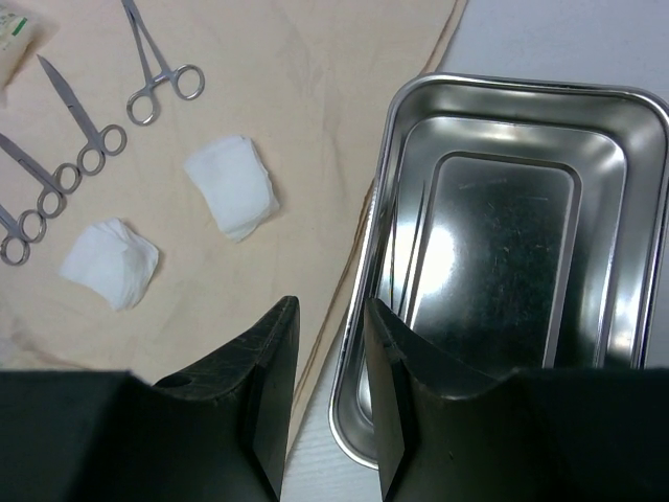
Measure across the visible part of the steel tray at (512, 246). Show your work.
Physical size: about 15.5 cm
Edges: (362, 255), (651, 302)
Apparent size = sqrt((651 - 362)^2 + (302 - 255)^2) = 293 px
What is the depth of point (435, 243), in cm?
28.1
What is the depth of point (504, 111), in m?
0.268
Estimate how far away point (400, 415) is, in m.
0.065
